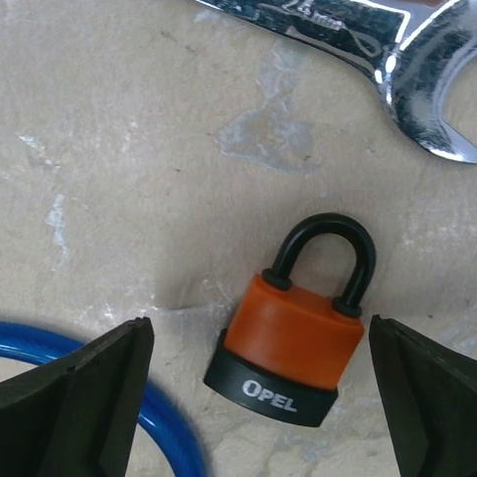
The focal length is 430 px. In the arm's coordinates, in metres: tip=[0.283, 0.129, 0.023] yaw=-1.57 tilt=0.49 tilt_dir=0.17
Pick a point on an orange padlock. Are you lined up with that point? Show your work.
Orange padlock: at (289, 338)
Where the gripper would land: (261, 320)
Gap right in the picture ≈ 0.010 m
Gap up in the picture ≈ -0.002 m
Picture right, in the arm's axes = (cos(yaw), sin(yaw)) = (cos(-1.57), sin(-1.57)) = (0.001, -1.000)
Picture up, in the arm's axes = (-sin(yaw), cos(yaw)) = (1.000, 0.001)
Move = gap right × picture right + gap up × picture up = 0.010 × (0.001, -1.000) + (-0.002) × (1.000, 0.001) = (-0.002, -0.010) m
Goal = tip + move = (0.283, 0.129) + (-0.002, -0.010) = (0.281, 0.119) m
Length of the move = √((-0.002)² + (-0.010)²) = 0.010 m
Lined up (within 0.02 m)? 0.010 < 0.02, so yes
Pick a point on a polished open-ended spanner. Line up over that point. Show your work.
Polished open-ended spanner: at (409, 40)
Where the gripper would land: (261, 320)
Gap right in the picture ≈ 0.042 m
Gap up in the picture ≈ 0.088 m
Picture right, in the arm's axes = (cos(yaw), sin(yaw)) = (cos(-1.57), sin(-1.57)) = (0.001, -1.000)
Picture up, in the arm's axes = (-sin(yaw), cos(yaw)) = (1.000, 0.001)
Move = gap right × picture right + gap up × picture up = 0.042 × (0.001, -1.000) + 0.088 × (1.000, 0.001) = (0.088, -0.042) m
Goal = tip + move = (0.283, 0.129) + (0.088, -0.042) = (0.371, 0.087) m
Length of the move = √(0.088² + (-0.042)²) = 0.098 m
Already lined up (within 0.02 m)? 0.098 ≥ 0.02, so no
